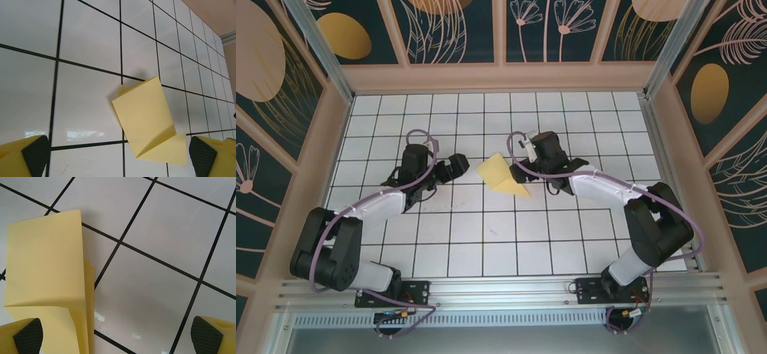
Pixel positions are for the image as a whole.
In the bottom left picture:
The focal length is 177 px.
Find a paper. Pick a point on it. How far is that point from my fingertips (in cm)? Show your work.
Where the fingertips would meet: pixel (116, 327), depth ≈ 9.3 cm
Paper: pixel (44, 260), depth ≈ 19.4 cm
Forward = object depth − fingertip depth = 19.4 − 9.3 = 10.1 cm
Right of the fingertips ≈ -7.8 cm
Down from the fingertips ≈ -3.6 cm
Straight-line distance = √(forward² + right² + down²) = √(10.1² + (-7.8)² + (-3.6)²) = 13.3 cm
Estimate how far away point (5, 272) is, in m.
0.201
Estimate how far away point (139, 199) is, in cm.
22.6
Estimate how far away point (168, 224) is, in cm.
21.4
